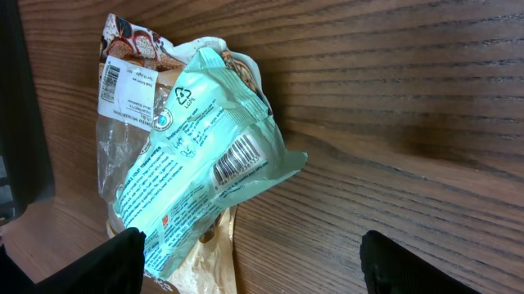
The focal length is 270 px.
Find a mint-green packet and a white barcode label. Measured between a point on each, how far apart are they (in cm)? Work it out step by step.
Mint-green packet: at (215, 158), depth ≈ 13.3 cm
White barcode label: at (242, 158), depth ≈ 12.3 cm
Difference in the image plane ≈ 1.4 cm
Depth difference = 13.3 - 12.3 = 1.0 cm
Distance = √(difference in the image plane² + depth difference²) = √(1.4² + 1.0²) = 1.7 cm
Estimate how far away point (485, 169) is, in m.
0.107
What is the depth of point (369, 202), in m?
0.135
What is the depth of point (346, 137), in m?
0.134
